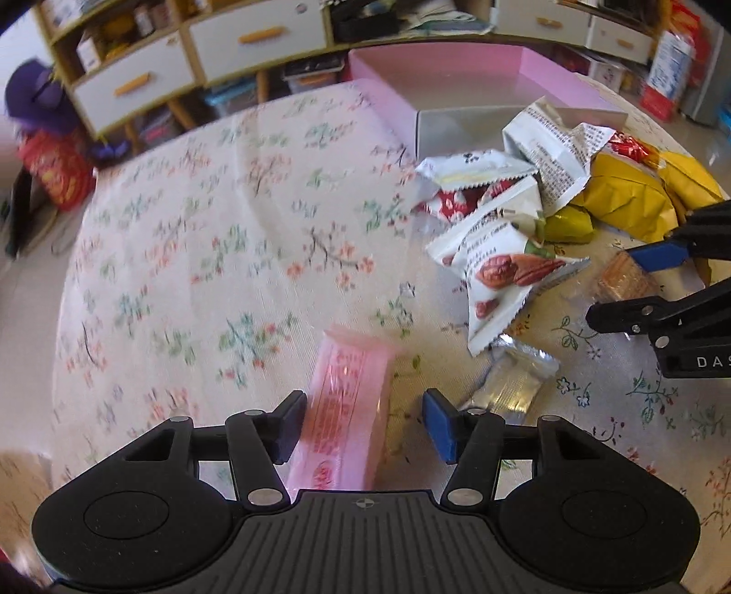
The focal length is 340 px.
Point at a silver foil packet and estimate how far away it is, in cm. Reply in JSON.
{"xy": [519, 368], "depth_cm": 15.5}
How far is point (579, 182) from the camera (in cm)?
16.6
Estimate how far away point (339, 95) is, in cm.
33.3
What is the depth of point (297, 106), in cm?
32.8
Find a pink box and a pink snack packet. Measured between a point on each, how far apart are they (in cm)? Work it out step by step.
Pink box: pixel (447, 98), depth ≈ 31.4 cm
Pink snack packet: pixel (338, 450), depth ≈ 12.7 cm
Offset across the image ≈ 31.0 cm
Depth offset = 31.4 − 12.7 = 18.7 cm
Distance = √(offset across the image² + depth offset²) = √(31.0² + 18.7²) = 36.2 cm
